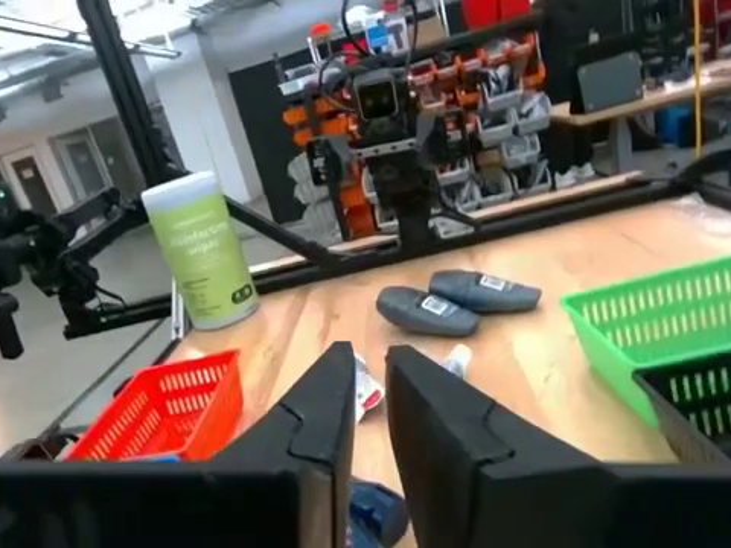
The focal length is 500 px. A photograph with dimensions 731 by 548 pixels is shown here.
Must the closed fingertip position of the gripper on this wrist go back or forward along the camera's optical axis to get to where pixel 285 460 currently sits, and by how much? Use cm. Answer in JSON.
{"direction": "back", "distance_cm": 5.2}

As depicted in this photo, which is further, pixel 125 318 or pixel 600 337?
pixel 125 318

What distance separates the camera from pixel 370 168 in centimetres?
58.2

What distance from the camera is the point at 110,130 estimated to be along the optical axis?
4.403 m

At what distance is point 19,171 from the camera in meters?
4.250

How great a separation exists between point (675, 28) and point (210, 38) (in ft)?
11.445

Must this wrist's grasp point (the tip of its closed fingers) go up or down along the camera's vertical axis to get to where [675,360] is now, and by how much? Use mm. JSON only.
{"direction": "down", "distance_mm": 30}

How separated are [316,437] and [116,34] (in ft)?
2.547

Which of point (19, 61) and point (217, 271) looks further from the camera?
point (19, 61)

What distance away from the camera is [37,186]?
4309 millimetres

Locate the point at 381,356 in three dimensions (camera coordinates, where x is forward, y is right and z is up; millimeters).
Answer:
(502, 15, -84)

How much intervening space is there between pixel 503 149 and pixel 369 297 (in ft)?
6.242

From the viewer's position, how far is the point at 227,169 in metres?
4.521

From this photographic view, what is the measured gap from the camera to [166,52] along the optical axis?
427.2cm

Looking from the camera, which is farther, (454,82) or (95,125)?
(95,125)

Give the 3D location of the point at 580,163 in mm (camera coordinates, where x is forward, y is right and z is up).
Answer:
(3529, 1467, 757)

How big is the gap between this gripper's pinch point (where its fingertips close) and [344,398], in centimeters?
3.3

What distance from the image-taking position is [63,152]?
4335 millimetres

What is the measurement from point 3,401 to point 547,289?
119.68 inches

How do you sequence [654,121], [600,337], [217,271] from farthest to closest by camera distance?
[654,121]
[217,271]
[600,337]

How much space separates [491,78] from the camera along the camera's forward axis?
2163mm

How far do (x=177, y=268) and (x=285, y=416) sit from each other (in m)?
0.646

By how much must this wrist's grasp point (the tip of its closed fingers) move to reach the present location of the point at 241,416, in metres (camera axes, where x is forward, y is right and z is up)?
(0.344, -0.117, -0.115)

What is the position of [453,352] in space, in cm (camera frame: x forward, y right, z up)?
(43.4, 7.4, -6.8)

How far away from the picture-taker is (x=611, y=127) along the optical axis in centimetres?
249.1

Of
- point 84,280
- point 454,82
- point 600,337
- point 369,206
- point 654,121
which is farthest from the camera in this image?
point 654,121

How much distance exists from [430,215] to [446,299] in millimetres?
230
